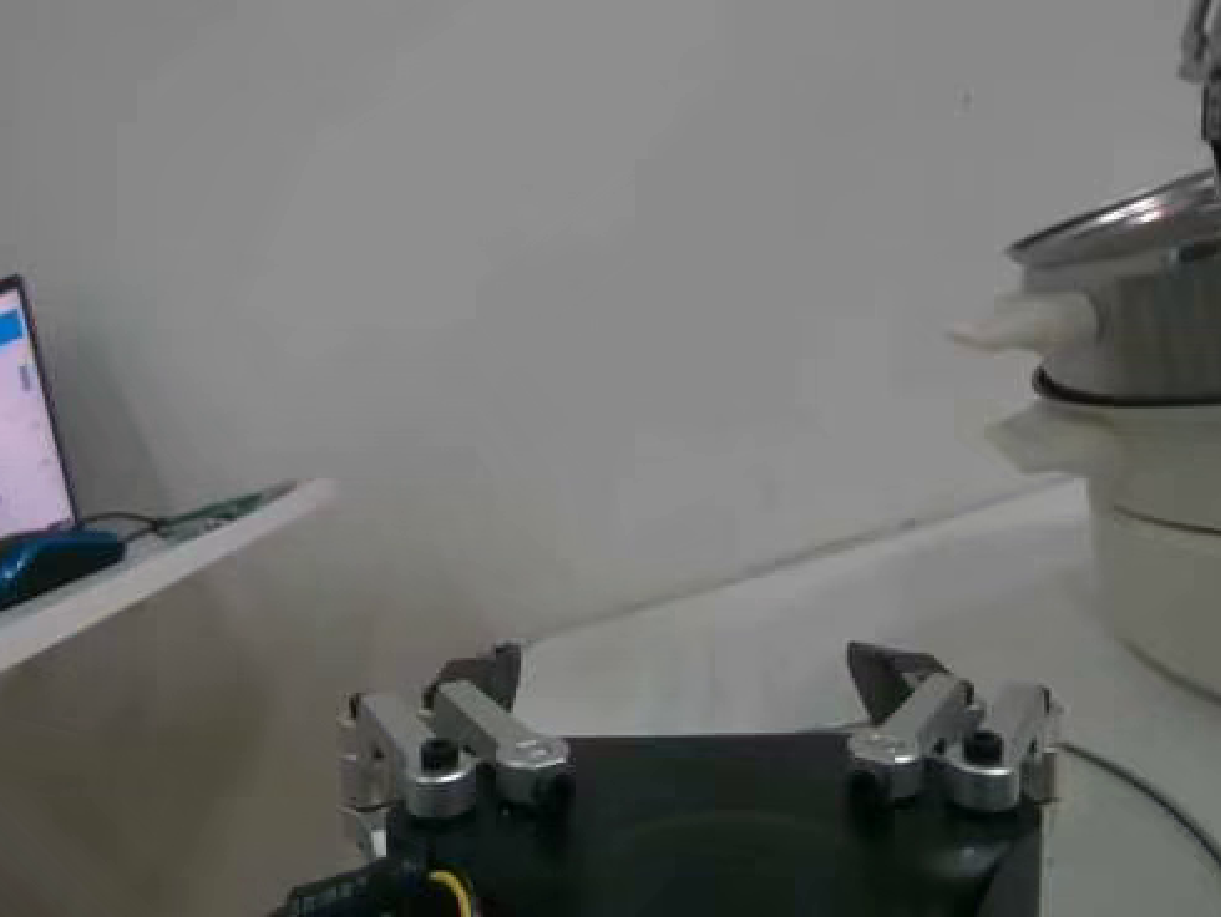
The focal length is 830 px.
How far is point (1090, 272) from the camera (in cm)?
33.9
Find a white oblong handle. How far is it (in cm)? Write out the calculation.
Position in the image: (1037, 322)
Edges: (955, 328), (1097, 322)
Span in the image = sqrt((1097 - 955)**2 + (328 - 322)**2) = 142 px
Actual span ~ 6.3 cm
Depth = focal length * actual span / span in the image = 830 * 6.3 / 142 = 36.8 cm
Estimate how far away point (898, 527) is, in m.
0.712
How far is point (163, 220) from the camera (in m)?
0.739
